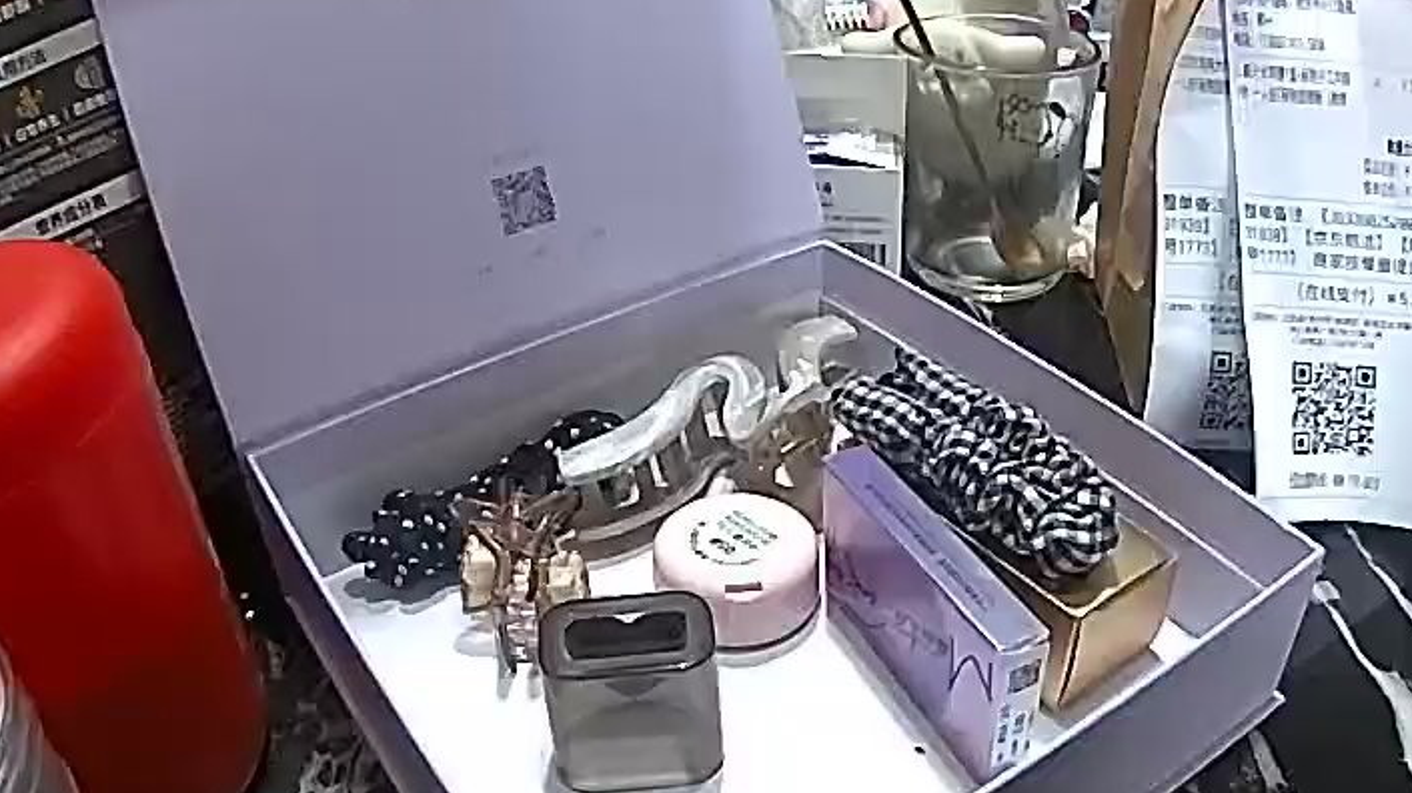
Question: Is the checked scrunchie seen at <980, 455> too wide relative to a 0.02 m gripper opening? Write 1 for yes and 0 for no.
Answer: 1

Question: As the frame is displayed, does the checked scrunchie sit down or up from the purple carton seen at <912, 591>?
Answer: up

Question: What should the robot do to move the checked scrunchie seen at <980, 455> to where the gold box seen at <1112, 609> is? Give the distances along the camera's left/right, up/down and forward/back. Give it in meters. Use signs: + is right and down and forward.
Answer: (0.036, 0.041, -0.003)

